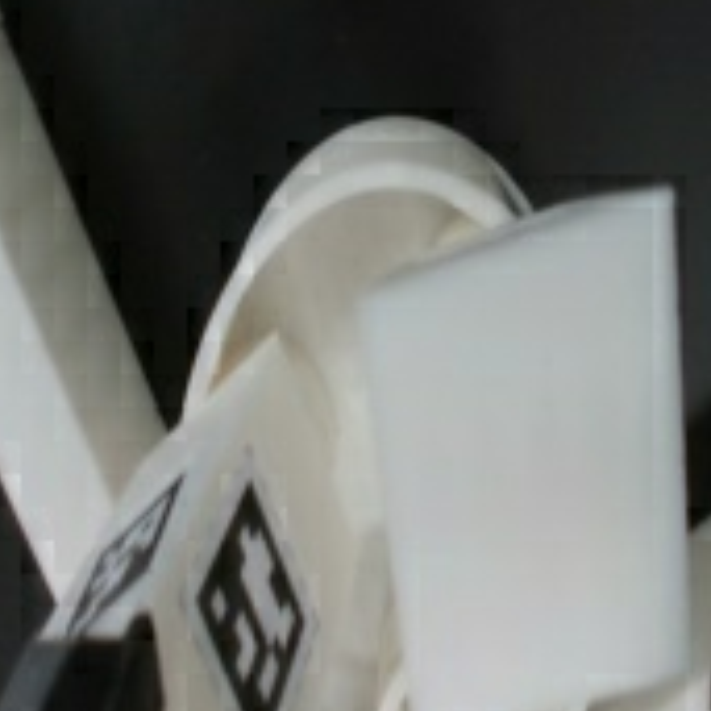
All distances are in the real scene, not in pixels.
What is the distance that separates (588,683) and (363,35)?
0.343 ft

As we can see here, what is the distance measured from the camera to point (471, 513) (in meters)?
0.077

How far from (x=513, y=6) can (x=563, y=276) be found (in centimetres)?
9.3

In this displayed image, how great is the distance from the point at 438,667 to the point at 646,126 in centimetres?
11.1

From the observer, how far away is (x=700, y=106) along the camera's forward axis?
155 mm

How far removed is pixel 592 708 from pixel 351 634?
0.063 metres

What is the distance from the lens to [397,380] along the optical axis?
0.245ft

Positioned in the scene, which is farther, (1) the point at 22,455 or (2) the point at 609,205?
(1) the point at 22,455

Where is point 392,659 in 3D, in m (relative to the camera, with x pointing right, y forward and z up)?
(0.009, 0.162, -0.042)

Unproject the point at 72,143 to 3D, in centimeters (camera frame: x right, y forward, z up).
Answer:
(-7.0, 16.6, 2.9)

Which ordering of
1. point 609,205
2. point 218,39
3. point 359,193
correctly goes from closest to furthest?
point 609,205 < point 359,193 < point 218,39

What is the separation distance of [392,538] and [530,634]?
1.8 centimetres

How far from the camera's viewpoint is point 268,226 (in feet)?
0.453

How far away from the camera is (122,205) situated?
0.169 metres

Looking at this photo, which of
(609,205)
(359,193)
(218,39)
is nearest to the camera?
(609,205)

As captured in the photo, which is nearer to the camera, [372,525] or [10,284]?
[10,284]

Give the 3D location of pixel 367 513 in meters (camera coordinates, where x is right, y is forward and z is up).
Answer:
(0.003, 0.172, -0.023)

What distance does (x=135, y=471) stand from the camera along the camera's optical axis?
0.163 metres

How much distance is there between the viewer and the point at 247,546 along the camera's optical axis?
0.120 metres

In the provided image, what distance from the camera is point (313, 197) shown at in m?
0.135

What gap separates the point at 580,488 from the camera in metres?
0.076

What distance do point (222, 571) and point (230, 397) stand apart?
0.085 ft

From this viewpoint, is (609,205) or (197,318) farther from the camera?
(197,318)
